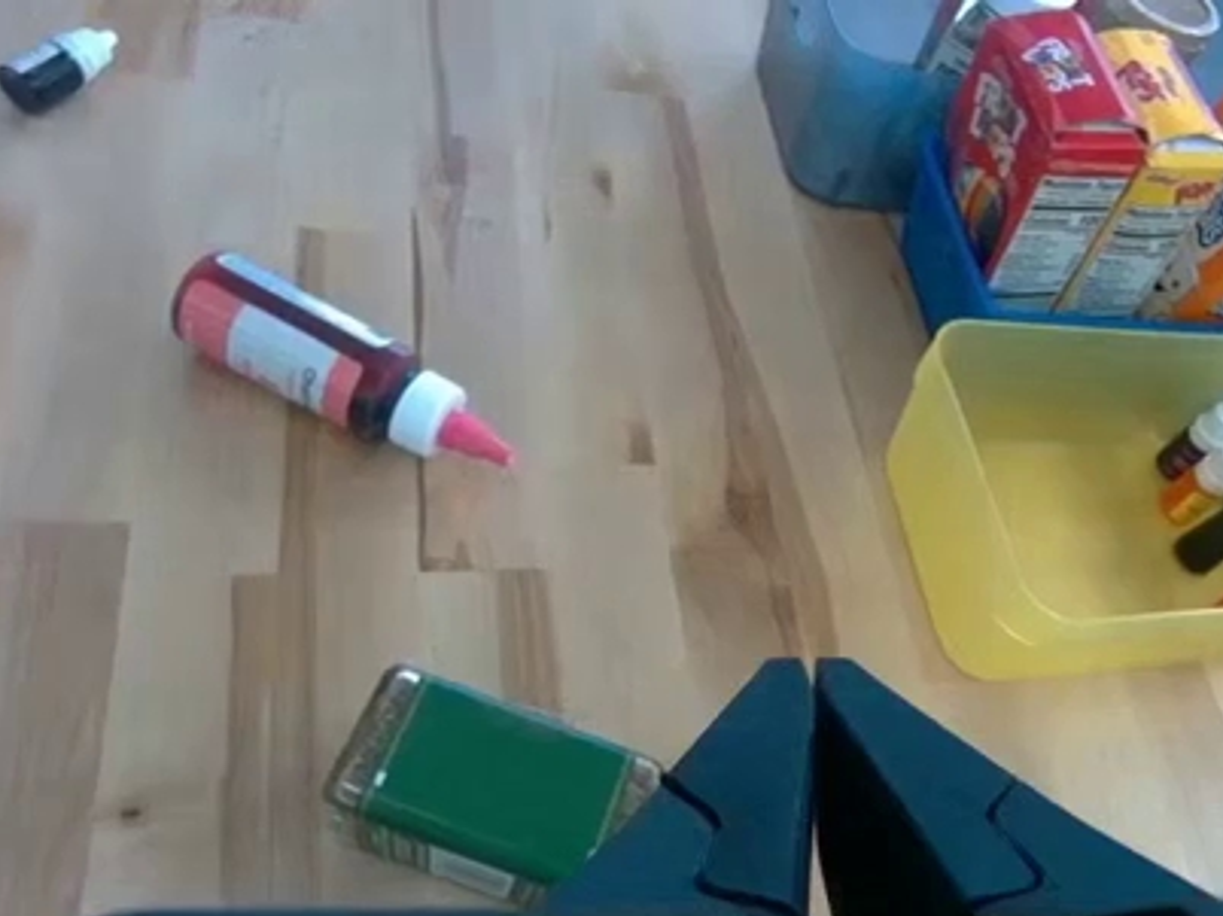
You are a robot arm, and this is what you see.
### Which way does the red bottle at (x=278, y=336) travel if it's shoved outward, away from the photo's middle, left or right?
A) right
B) left
B

### Suppose the red cereal box at (x=1051, y=141) gets flicked horizontally so it leaves the picture as soon as possible. Does it go right or left?
A) left
B) right
B

